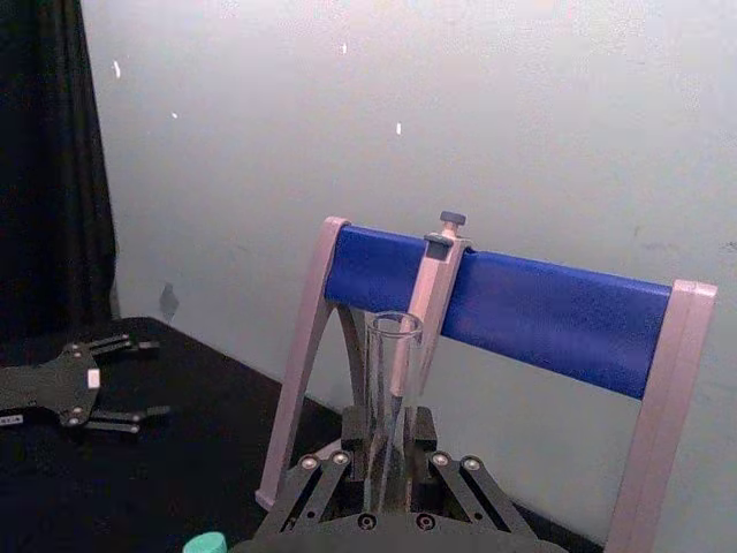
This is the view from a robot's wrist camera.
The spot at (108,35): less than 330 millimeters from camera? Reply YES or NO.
NO.
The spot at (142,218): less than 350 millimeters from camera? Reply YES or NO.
NO.
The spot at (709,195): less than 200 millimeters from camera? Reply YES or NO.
NO.
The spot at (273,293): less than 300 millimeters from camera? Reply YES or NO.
NO.
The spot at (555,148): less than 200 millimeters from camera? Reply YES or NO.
NO.
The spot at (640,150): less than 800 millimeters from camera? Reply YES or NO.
YES.
